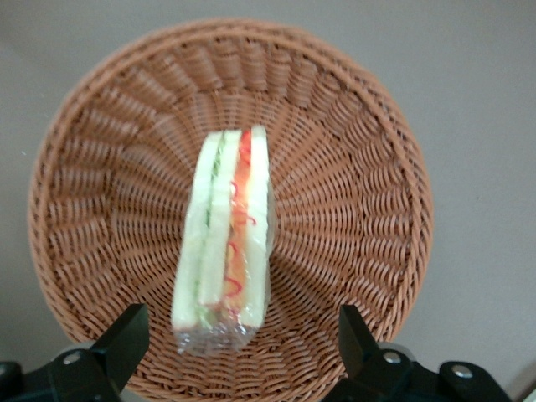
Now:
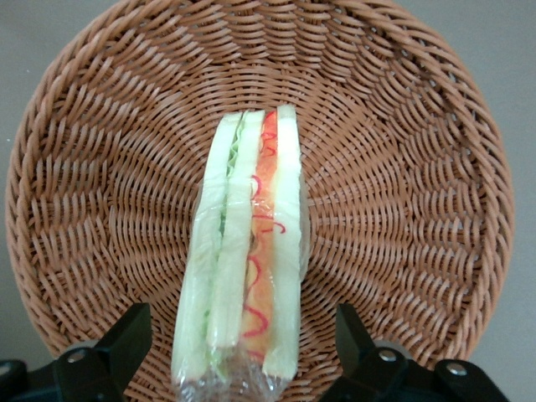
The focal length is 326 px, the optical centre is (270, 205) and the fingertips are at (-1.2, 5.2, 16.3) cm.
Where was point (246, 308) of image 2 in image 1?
[226, 278]
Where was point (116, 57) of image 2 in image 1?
[122, 87]
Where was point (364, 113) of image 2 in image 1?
[322, 132]
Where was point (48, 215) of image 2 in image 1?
[62, 216]
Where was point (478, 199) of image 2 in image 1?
[407, 200]
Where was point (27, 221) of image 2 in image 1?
[46, 220]
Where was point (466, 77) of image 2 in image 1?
[394, 107]
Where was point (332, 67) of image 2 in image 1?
[295, 96]
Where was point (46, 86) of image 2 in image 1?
[64, 110]
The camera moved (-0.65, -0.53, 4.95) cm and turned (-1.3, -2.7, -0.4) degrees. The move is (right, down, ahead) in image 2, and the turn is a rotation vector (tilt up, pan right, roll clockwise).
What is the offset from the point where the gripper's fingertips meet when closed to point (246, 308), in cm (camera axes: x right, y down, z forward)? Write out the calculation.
Same point in image 1: (226, 278)
Lens distortion: small
Corrected for the turn = (226, 278) rotated by (1.3, 2.7, 0.4) degrees = (241, 270)
Parallax in y = 270 - 308 = -38 px
Pixels from centre = 270 - 205 = 65 px
Depth = (focal length * move down - pixels from centre * move ahead) / parallax = (326 * (-0.53) - 65 * 4.95) / (-38) = (-172.78 - 321.75) / (-38) = -494.53 / (-38) = 13.0 cm
Right of the camera = (x - centre x) * depth / focal length = (246 - 270) * 13.0 / 326 = -1.0 cm
Down from the camera = (y - centre y) * depth / focal length = (308 - 205) * 13.0 / 326 = 4.1 cm
Offset = (right, down, depth) - fingertips = (-1.0, 4.1, 13.0) - (-1.2, 5.2, 16.3) = (0.2, -1.1, -3.3) cm
Between the fingers? maybe
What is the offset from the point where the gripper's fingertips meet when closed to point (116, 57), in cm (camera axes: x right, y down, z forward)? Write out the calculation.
Same point in image 1: (122, 87)
Lens distortion: small
Corrected for the turn = (122, 87) rotated by (1.3, 2.7, 0.4) degrees = (140, 80)
Parallax in x = 140 - 116 = 24 px
Pixels from centre = 140 - 270 = -130 px
Depth = (focal length * move right - pixels from centre * move ahead) / parallax = (326 * (-0.65) - (-130) * 4.95) / 24 = (-211.9 - (-643.5)) / 24 = 431.6 / 24 = 18.0 cm
Right of the camera ~ -8.6 cm
Down from the camera ~ -8.3 cm
Offset = (right, down, depth) - fingertips = (-8.6, -8.3, 18.0) - (-1.2, 5.2, 16.3) = (-7.4, -13.5, 1.7) cm
Between the fingers? no
